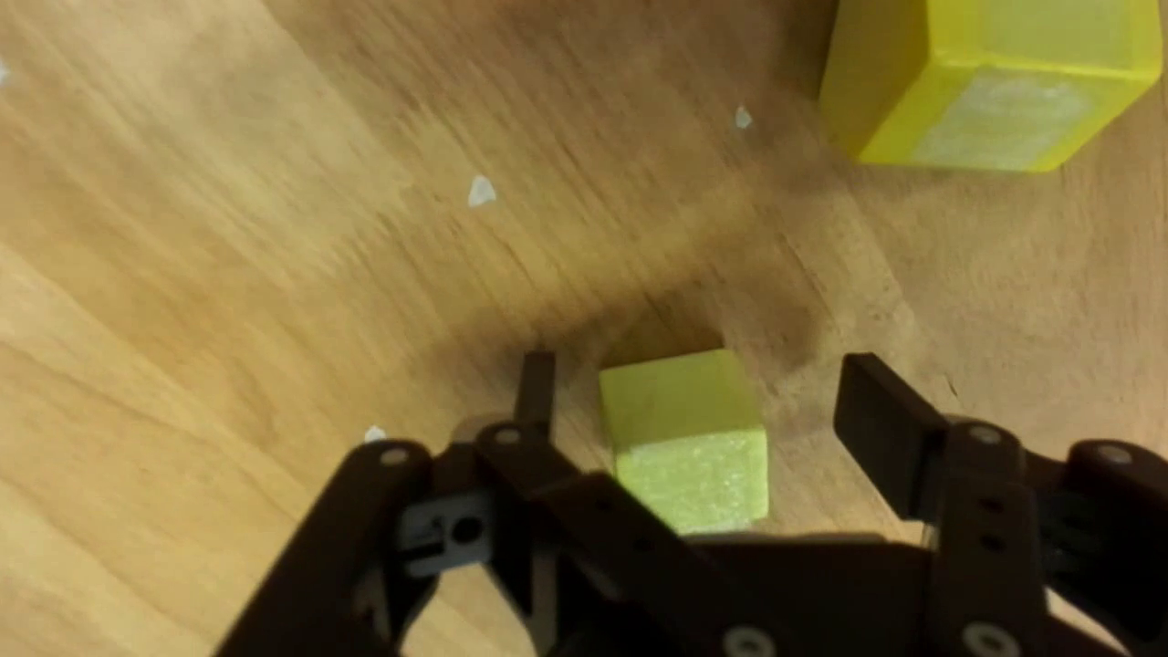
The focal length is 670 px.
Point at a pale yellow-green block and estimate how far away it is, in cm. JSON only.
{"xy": [687, 434], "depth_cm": 14.3}
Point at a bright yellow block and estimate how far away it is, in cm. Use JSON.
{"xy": [975, 83], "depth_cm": 10.5}
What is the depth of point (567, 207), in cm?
14.8
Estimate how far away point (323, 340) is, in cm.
15.8
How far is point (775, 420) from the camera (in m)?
0.180
